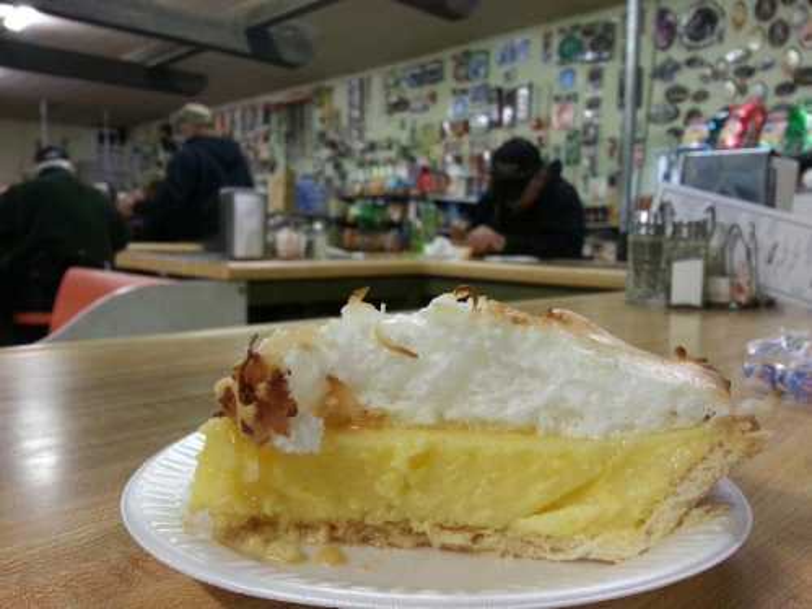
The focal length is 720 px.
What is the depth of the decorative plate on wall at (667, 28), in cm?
466.4
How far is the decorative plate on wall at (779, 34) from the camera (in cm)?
413.3
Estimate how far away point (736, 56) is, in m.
4.34
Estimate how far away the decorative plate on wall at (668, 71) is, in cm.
468.0
